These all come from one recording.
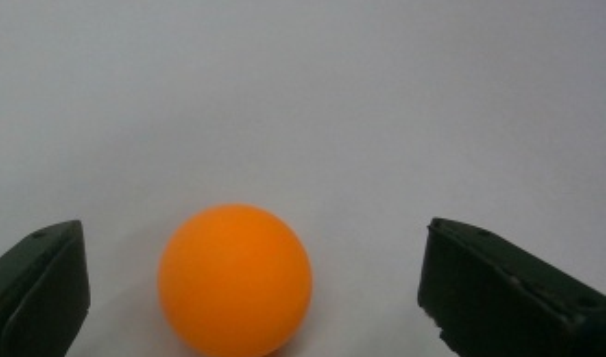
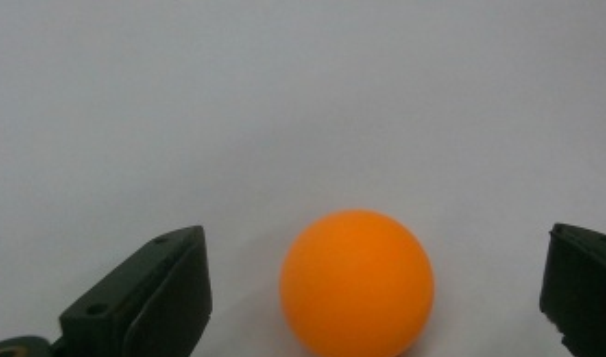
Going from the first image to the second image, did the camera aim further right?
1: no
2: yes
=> 1
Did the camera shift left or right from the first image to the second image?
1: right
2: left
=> 2
